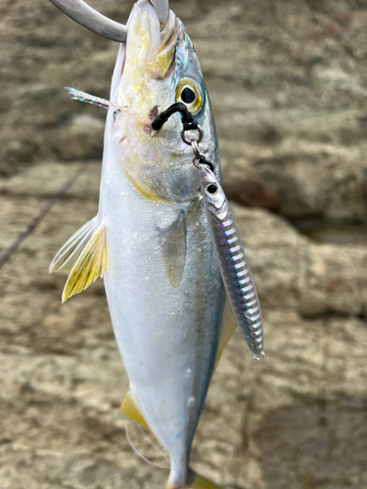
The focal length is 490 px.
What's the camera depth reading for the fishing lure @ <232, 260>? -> around 199 mm
